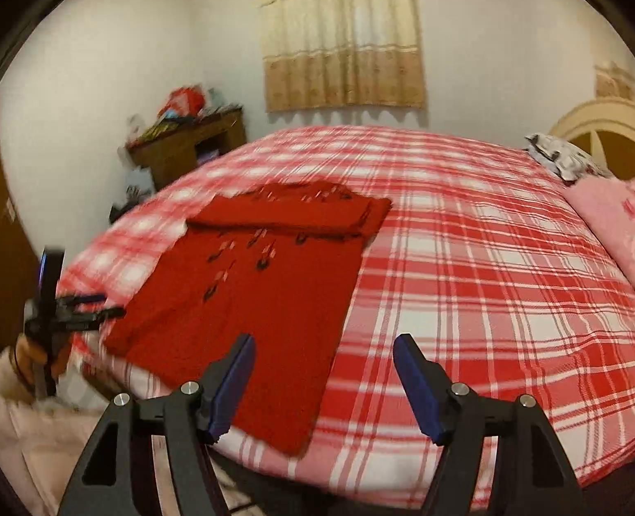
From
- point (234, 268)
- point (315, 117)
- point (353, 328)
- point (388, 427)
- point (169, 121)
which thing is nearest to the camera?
point (388, 427)

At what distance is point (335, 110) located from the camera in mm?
2058

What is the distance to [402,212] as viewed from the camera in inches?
17.98

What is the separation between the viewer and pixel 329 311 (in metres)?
0.281

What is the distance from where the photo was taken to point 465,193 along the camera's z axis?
51.7cm

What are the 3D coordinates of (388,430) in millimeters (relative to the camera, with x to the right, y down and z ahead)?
(59, 144, 169)

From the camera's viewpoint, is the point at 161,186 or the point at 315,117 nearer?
the point at 161,186

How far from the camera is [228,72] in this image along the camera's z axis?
204.0cm

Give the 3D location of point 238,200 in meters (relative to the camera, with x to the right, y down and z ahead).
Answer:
(-0.180, -0.131, 0.546)

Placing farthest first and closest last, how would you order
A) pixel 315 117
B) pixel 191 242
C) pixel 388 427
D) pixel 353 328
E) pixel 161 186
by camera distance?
1. pixel 315 117
2. pixel 161 186
3. pixel 191 242
4. pixel 353 328
5. pixel 388 427

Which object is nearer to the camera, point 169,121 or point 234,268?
point 234,268

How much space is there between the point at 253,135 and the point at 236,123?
270mm

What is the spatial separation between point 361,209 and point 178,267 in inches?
13.11

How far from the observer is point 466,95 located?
1.536 m

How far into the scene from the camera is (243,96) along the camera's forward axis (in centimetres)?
219.0

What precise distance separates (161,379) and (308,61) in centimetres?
247.3

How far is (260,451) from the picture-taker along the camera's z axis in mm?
167

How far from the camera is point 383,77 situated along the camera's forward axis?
1688 millimetres

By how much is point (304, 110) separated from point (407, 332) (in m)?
2.438

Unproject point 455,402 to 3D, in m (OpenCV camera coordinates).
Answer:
(0.045, 0.047, 0.063)

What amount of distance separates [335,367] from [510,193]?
25.76 inches

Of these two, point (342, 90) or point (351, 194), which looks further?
point (342, 90)

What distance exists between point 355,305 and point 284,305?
8.4 cm
